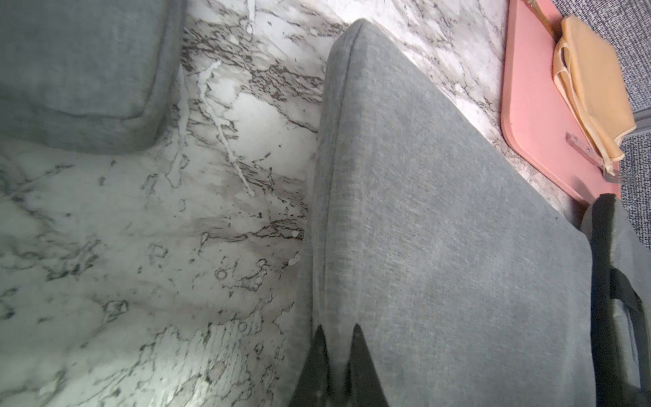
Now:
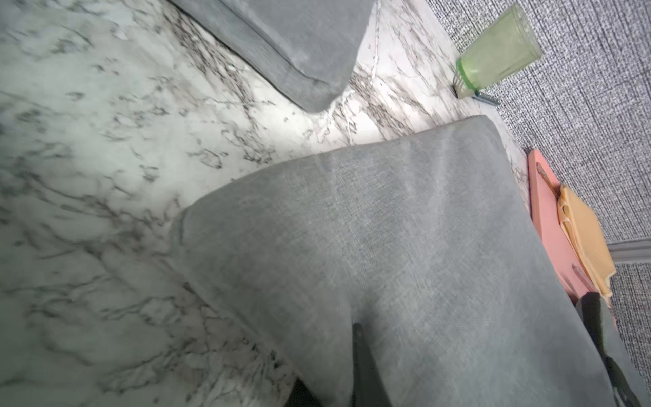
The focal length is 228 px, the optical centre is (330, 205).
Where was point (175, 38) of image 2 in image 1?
out of view
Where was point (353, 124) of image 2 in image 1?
[229, 125]
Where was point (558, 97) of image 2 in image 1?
out of view
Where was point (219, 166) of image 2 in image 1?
[3, 318]
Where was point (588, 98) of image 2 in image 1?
out of view
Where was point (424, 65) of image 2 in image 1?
out of view
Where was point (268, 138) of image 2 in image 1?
[76, 231]
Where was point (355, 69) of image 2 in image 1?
[214, 18]
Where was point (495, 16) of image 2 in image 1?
out of view
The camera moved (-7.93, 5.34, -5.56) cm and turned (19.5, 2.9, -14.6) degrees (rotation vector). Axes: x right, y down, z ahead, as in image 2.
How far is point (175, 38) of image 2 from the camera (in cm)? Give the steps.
In image 1: out of view, so can't triangulate
Estimated depth ≈ 12.7 cm
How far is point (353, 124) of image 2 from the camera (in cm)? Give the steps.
In image 1: (229, 125)
Lens distortion: small
Corrected for the turn = (229, 125) rotated by (-19.5, -2.9, 14.6) degrees = (236, 181)
Shift in x = 236 − 353 = -117 px
Pixels from centre = 236 − 330 = -94 px
Depth = (focal length × move right − pixels from centre × move ahead) / shift = (228 × (-7.93) − (-94) × (-5.56)) / (-117) = (-1808.04 − 522.64) / (-117) = -2330.68 / (-117) = 19.9 cm
